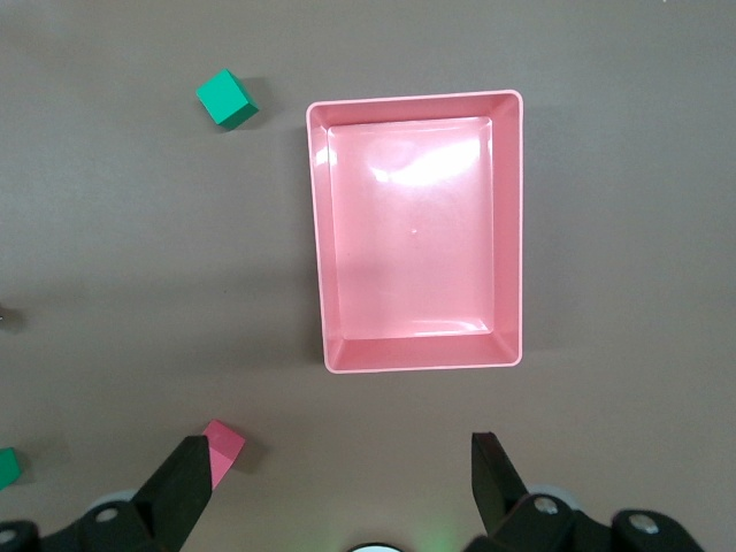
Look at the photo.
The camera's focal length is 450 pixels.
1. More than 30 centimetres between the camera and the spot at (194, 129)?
Yes
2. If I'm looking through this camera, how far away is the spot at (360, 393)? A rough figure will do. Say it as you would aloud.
Sixty-six centimetres
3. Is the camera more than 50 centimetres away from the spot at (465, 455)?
Yes
